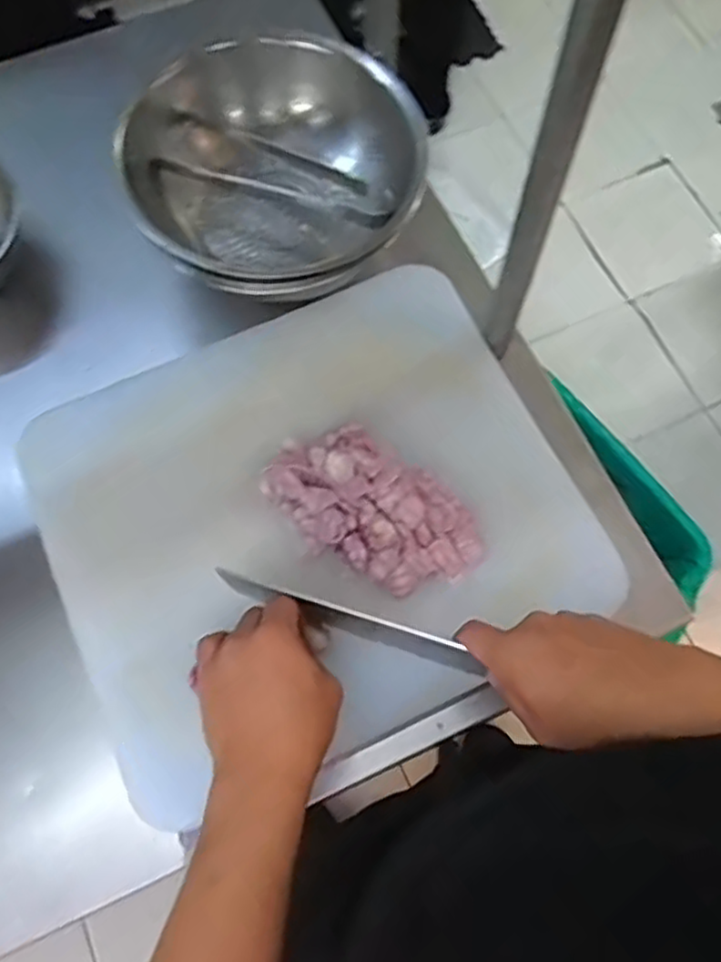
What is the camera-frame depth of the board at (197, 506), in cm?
54.9
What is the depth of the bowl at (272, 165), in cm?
61.3
